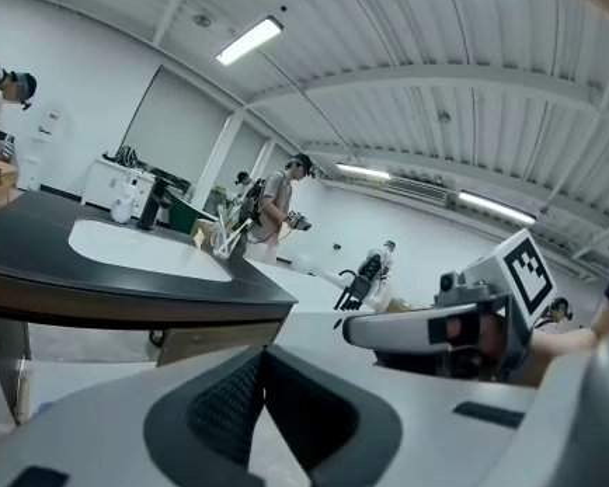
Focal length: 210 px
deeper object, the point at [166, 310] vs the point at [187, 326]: The point at [187, 326]
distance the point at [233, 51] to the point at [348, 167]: 2.94 m
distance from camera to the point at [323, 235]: 5.47 m
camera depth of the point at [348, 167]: 4.18 m
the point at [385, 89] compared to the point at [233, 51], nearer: The point at [233, 51]
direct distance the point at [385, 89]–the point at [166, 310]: 2.93 m
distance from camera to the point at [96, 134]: 1.97 m
